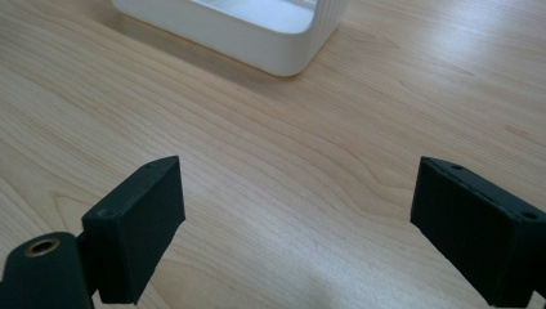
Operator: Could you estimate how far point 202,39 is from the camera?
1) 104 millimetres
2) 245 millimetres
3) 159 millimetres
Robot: 2
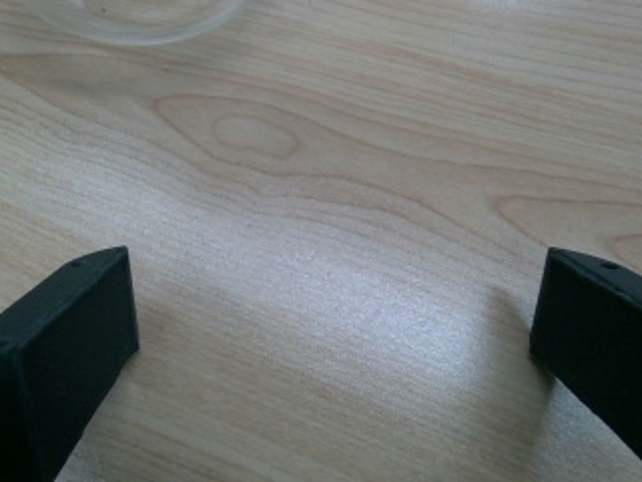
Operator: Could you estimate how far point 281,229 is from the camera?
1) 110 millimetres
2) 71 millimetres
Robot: 1
